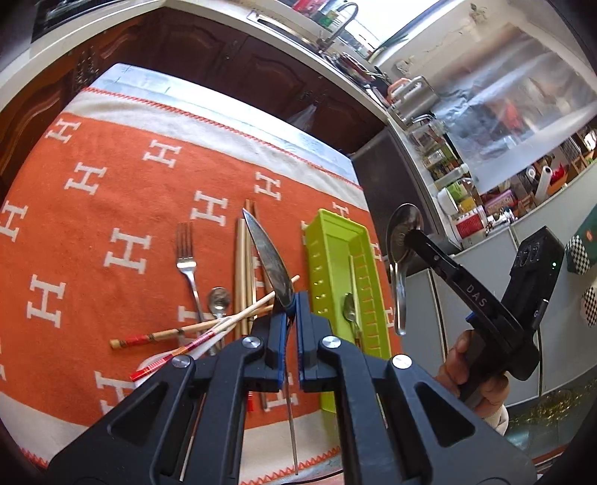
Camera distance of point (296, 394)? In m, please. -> 0.231 m
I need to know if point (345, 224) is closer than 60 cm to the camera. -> Yes
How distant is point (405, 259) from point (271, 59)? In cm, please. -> 83.8 cm
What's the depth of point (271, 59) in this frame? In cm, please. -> 66.6 cm
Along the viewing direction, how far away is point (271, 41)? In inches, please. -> 23.5 in
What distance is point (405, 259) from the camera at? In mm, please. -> 201 mm
